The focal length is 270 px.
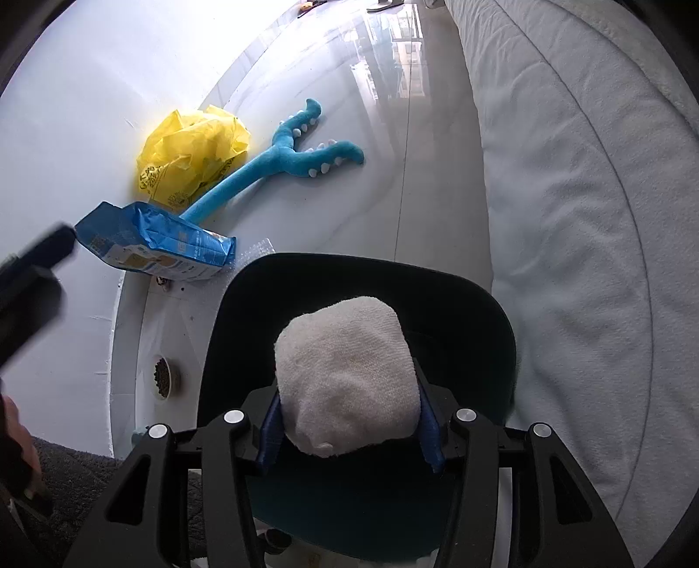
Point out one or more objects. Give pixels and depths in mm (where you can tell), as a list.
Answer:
- pale floor (371,195): 501 mm
- light quilted cover (589,262)

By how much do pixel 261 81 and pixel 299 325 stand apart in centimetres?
108.5

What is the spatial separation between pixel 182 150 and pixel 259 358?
0.612 meters

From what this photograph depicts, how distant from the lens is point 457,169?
0.464 meters

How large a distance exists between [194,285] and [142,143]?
0.486 m

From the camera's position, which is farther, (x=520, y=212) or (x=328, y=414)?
(x=520, y=212)

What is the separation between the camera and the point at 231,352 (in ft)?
0.698

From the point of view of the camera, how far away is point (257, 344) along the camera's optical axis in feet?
0.795

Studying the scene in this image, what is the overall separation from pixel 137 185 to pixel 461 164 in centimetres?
83.6

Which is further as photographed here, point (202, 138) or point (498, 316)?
point (202, 138)

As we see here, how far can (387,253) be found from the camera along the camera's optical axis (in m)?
0.468

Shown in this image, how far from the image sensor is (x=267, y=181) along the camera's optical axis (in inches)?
22.96

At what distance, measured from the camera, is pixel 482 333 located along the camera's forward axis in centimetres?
15.1

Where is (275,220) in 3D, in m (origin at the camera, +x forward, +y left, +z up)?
(0.549, 0.160, 0.159)

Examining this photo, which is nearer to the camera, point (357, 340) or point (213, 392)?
point (357, 340)

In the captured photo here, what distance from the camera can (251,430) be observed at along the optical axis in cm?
7.3

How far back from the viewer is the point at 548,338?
0.102m

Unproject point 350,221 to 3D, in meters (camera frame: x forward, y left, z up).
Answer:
(0.500, -0.002, 0.140)
